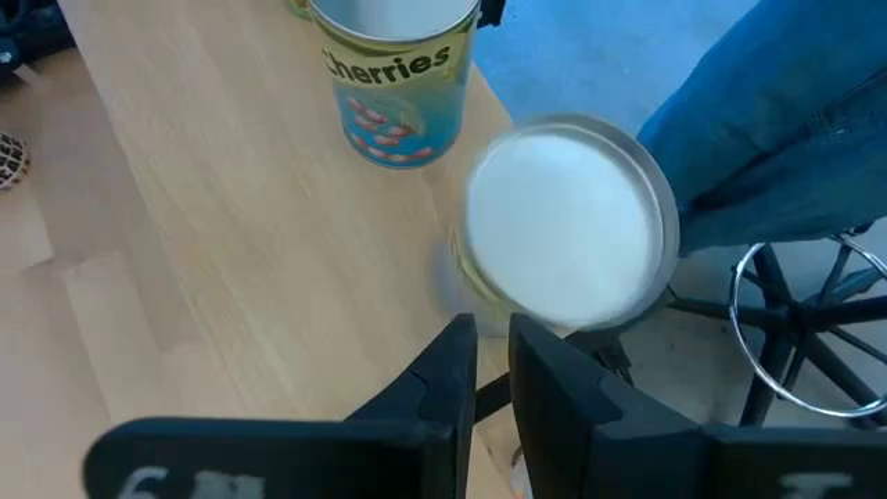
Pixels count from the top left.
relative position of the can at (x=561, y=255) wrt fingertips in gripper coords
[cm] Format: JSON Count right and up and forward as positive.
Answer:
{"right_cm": 2.6, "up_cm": 0.7, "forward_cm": 3.6}
